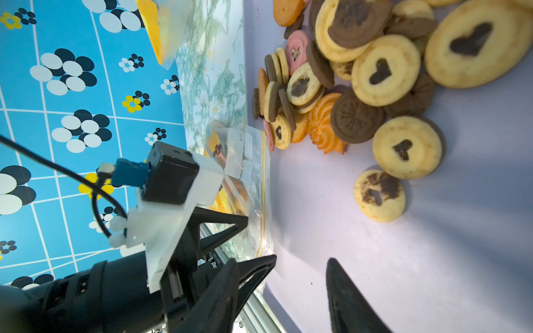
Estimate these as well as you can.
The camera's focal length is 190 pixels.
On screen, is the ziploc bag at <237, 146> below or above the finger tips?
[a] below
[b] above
[b] above

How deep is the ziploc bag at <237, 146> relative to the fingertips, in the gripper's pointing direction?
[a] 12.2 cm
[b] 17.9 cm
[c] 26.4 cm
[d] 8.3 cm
[b] 17.9 cm

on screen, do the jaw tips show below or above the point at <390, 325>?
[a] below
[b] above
[b] above

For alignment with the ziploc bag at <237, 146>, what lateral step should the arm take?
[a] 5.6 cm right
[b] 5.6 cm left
[b] 5.6 cm left

